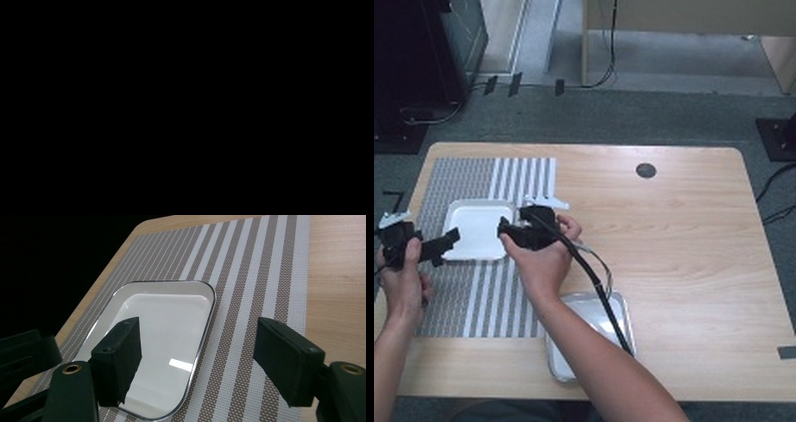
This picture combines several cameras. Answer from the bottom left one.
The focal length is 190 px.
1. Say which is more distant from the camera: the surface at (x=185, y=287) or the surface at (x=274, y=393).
Between the surface at (x=185, y=287) and the surface at (x=274, y=393), the more distant from the lens is the surface at (x=185, y=287).
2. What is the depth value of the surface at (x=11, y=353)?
The surface at (x=11, y=353) lies at roughly 119 millimeters from the camera.
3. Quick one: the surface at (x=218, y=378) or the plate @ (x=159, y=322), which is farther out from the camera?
In this photo, of the plate @ (x=159, y=322) and the surface at (x=218, y=378), the more distant one is the plate @ (x=159, y=322).
